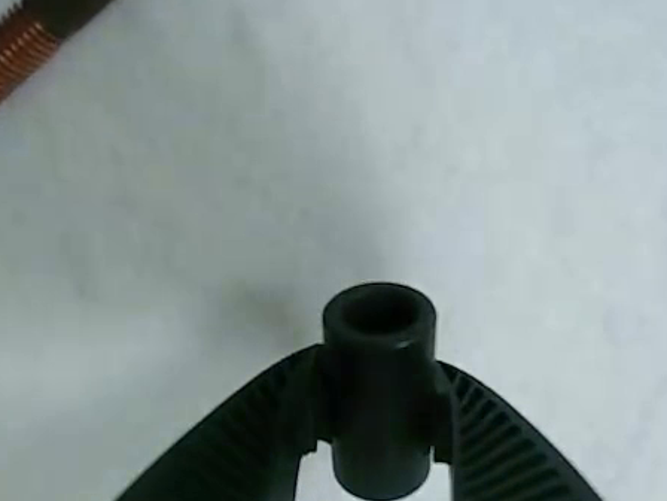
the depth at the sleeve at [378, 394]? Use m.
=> Approximately 0.116 meters.
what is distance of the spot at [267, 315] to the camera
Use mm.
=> Approximately 150 millimeters.
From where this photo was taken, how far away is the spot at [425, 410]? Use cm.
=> Approximately 12.1 centimeters.
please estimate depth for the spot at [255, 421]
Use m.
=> Approximately 0.109 meters.
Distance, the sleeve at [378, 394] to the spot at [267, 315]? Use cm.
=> Approximately 4.3 centimeters.
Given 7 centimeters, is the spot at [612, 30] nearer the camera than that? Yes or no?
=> No.
